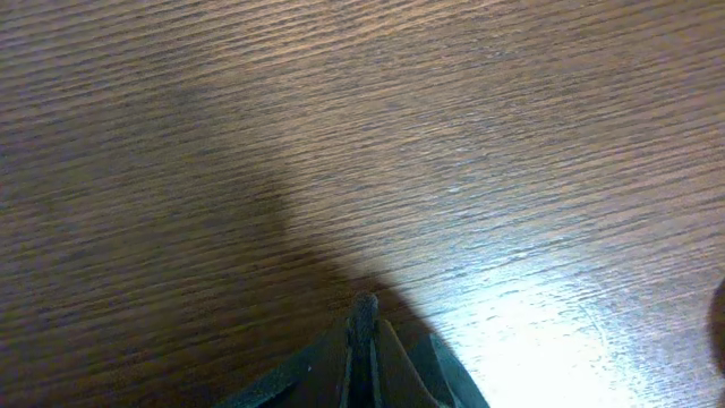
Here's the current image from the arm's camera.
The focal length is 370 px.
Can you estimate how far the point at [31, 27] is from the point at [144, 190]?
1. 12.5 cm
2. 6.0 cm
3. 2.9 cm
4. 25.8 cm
2
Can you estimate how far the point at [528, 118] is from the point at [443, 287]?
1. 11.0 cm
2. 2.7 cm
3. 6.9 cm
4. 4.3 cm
3
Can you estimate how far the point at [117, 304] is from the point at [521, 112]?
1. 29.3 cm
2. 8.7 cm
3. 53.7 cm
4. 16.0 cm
4
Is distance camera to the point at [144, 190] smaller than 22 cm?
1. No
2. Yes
2
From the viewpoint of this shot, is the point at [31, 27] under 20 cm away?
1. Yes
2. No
1
